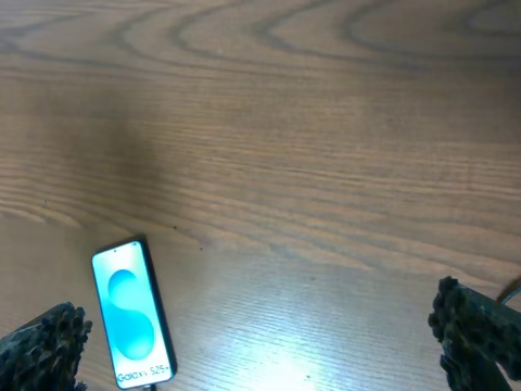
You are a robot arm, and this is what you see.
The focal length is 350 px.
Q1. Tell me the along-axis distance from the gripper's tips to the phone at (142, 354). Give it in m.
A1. 0.207m

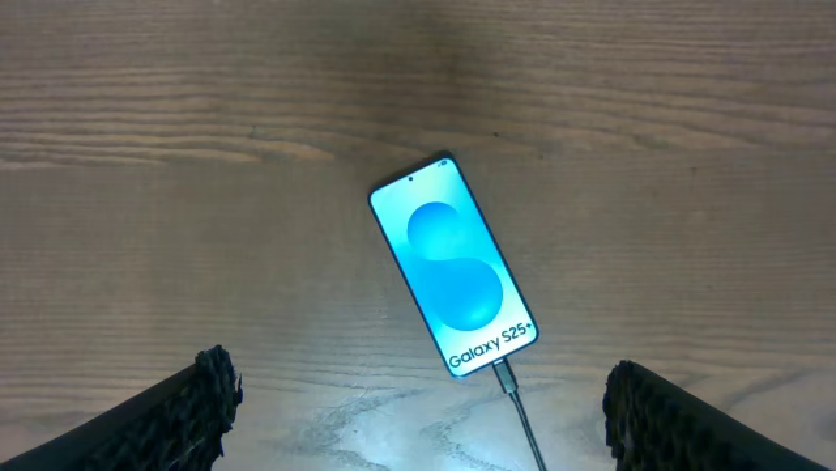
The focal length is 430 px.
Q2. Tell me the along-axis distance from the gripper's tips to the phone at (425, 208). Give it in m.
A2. 0.232m

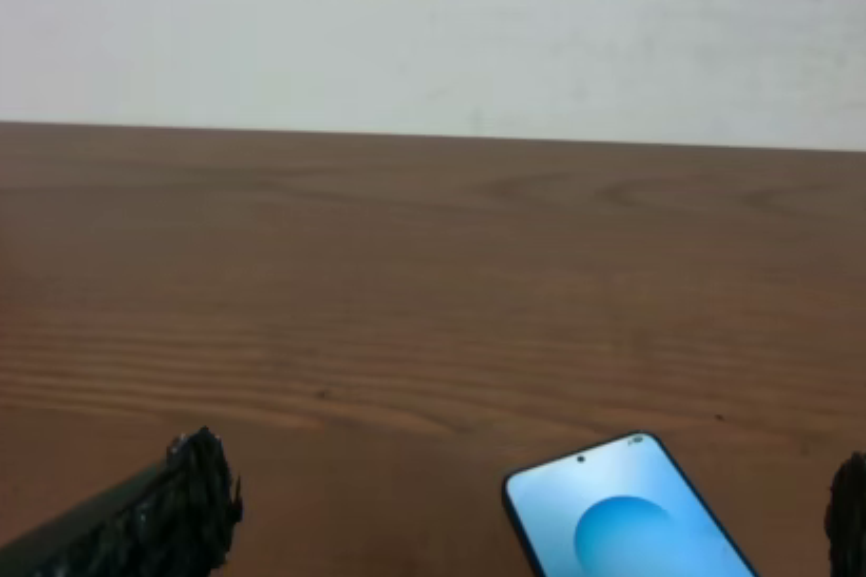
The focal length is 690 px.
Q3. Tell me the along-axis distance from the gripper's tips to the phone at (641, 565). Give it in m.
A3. 0.107m

